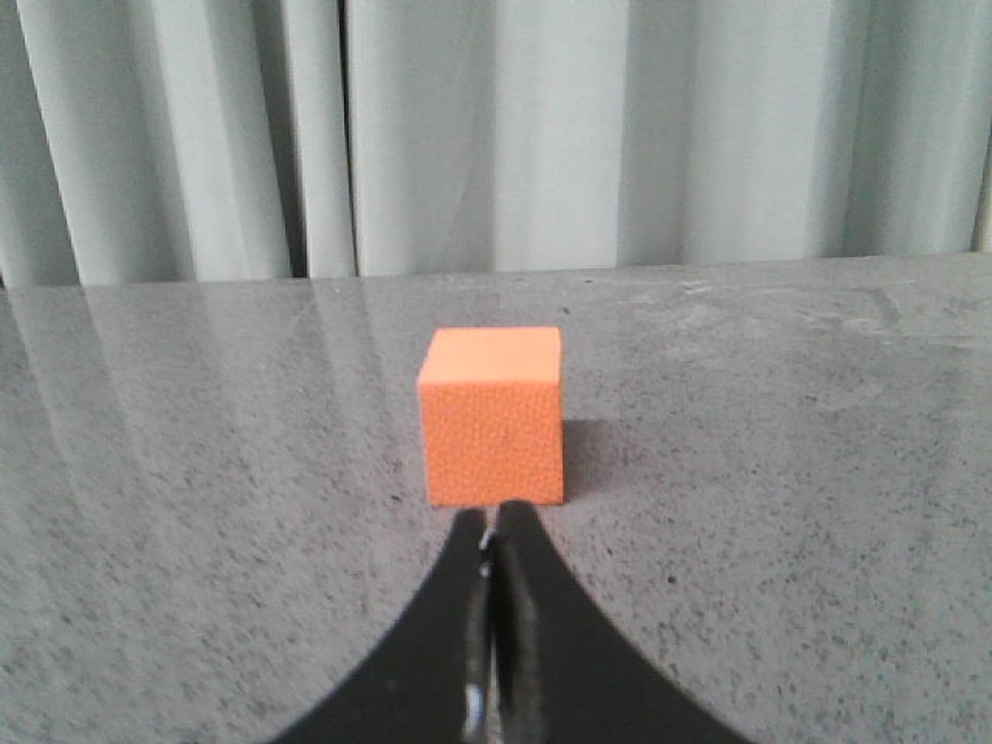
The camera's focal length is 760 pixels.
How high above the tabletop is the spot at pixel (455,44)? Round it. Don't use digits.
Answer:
Nineteen centimetres
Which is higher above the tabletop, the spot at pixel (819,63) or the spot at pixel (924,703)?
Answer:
The spot at pixel (819,63)
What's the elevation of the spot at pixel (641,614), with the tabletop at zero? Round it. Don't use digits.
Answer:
Zero centimetres
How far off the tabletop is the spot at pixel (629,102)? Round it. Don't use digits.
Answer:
Fourteen centimetres
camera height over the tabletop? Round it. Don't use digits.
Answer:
Nineteen centimetres
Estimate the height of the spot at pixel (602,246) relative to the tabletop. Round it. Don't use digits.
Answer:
Two centimetres
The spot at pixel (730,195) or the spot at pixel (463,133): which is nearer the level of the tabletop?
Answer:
The spot at pixel (730,195)
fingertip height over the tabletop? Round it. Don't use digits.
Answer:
Eleven centimetres
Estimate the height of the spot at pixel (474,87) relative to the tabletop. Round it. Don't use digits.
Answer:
Fifteen centimetres
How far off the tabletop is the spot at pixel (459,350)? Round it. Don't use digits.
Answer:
Six centimetres
